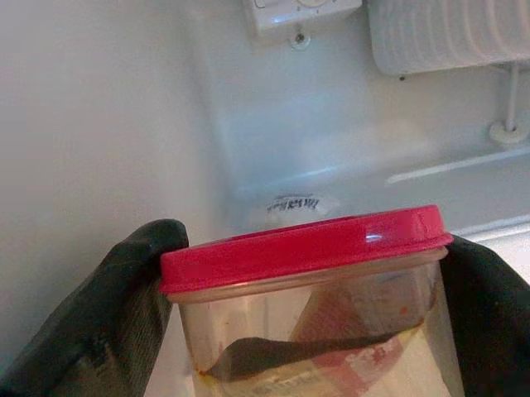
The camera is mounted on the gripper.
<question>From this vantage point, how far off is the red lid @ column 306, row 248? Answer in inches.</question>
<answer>2.5 inches.</answer>
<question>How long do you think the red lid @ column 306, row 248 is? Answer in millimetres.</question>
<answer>59 millimetres.</answer>
